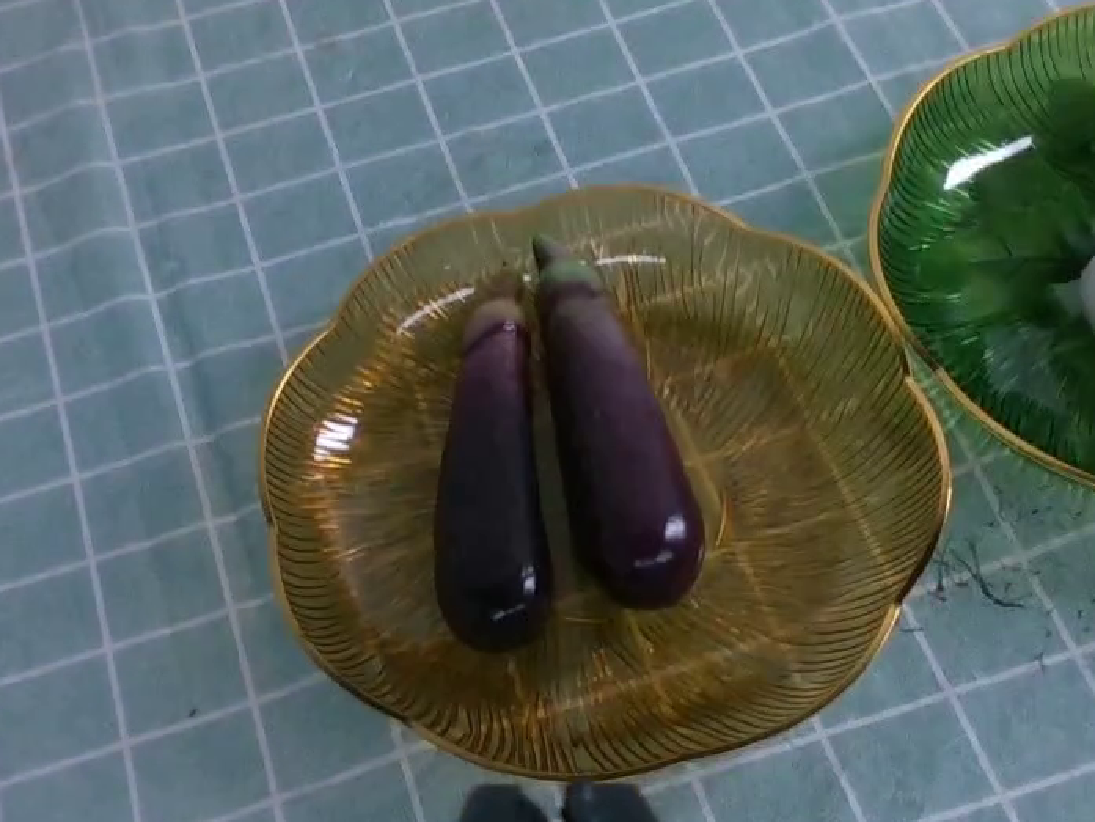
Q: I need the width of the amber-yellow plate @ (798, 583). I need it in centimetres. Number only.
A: 24.6
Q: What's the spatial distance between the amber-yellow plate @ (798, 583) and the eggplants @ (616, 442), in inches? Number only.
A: 3.4
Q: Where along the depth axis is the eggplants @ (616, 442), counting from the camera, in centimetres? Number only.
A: 50.4
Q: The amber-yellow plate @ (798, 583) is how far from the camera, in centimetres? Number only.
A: 52.0
